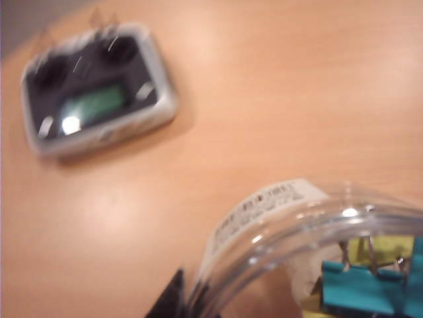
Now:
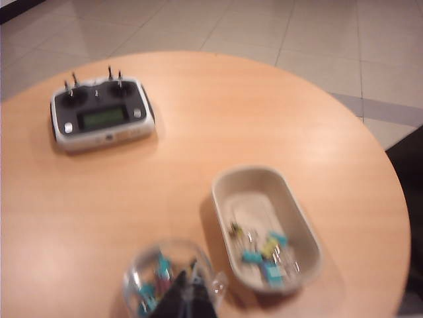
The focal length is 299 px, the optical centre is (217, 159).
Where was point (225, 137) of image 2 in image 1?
[292, 114]
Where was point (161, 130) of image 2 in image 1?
[188, 110]
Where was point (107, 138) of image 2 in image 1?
[100, 140]
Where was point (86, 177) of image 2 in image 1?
[80, 205]
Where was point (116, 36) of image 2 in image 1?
out of view
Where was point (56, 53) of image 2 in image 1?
out of view
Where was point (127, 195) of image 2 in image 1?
[139, 237]
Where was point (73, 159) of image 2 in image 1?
[63, 173]
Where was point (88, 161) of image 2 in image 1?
[84, 176]
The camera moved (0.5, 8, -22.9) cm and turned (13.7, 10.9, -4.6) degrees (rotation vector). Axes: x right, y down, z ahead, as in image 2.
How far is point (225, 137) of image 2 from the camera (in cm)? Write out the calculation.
Same point in image 1: (292, 114)
Lens distortion: small
Without the rotation = (292, 114) rotated by (-13.7, -10.9, 4.6) degrees = (234, 190)
Disparity in y = 190 - 137 = 53 px
Pixels from centre = 190 - 159 = 31 px
Depth = (focal length × move down - pixels from centre × move ahead) / disparity = (299 × 8 - 31 × (-22.9)) / 53 = (2392 - (-709.9)) / 53 = 3101.9 / 53 = 58.5 cm
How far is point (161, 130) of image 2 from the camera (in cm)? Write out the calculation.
Same point in image 1: (188, 110)
Lens distortion: small
Without the rotation = (188, 110) rotated by (-13.7, -10.9, 4.6) degrees = (131, 177)
Disparity in y = 177 - 130 = 47 px
Pixels from centre = 177 - 159 = 18 px
Depth = (focal length × move down - pixels from centre × move ahead) / disparity = (299 × 8 - 18 × (-22.9)) / 47 = (2392 - (-412.2)) / 47 = 2804.2 / 47 = 59.7 cm
